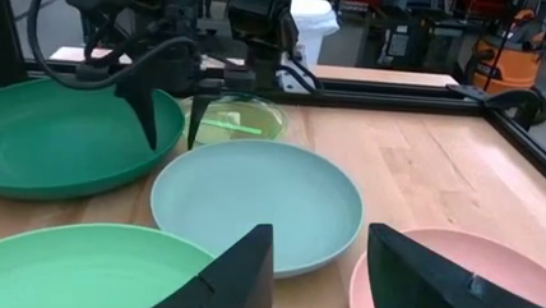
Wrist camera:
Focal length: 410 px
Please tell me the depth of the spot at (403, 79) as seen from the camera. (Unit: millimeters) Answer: Depth: 763 millimeters.
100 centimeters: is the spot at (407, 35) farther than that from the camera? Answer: Yep.
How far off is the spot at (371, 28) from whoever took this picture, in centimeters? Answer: It's 301.3 centimeters away.
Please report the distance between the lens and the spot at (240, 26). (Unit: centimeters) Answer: That's 56.1 centimeters.
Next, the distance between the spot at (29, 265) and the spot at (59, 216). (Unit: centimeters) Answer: I'd say 8.4 centimeters.
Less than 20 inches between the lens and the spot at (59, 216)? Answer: Yep.
